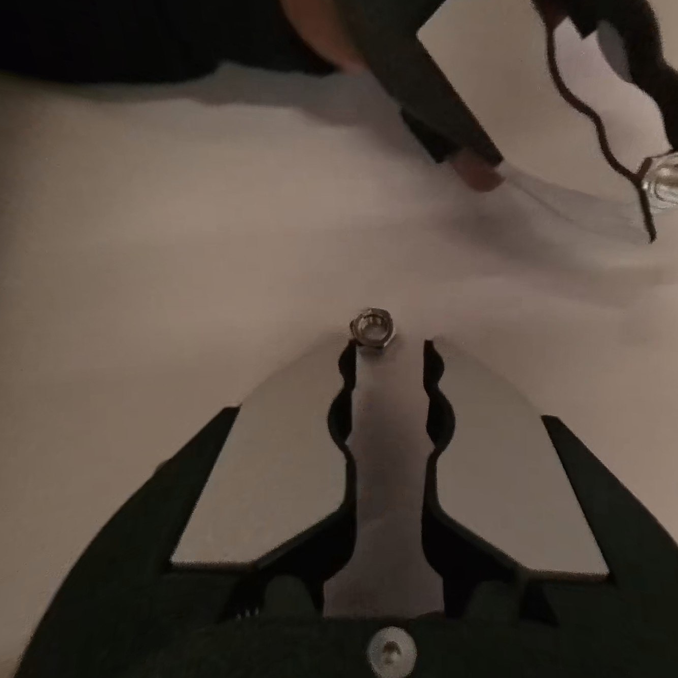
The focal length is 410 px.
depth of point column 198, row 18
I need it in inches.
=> 7.7 inches.
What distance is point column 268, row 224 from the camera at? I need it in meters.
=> 0.188 meters.
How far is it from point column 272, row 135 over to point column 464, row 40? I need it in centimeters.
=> 11.6 centimeters.
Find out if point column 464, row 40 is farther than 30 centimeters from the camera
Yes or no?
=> No.
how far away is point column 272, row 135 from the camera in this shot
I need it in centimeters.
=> 20.6 centimeters.
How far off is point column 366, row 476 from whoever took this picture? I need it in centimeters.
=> 14.4 centimeters.
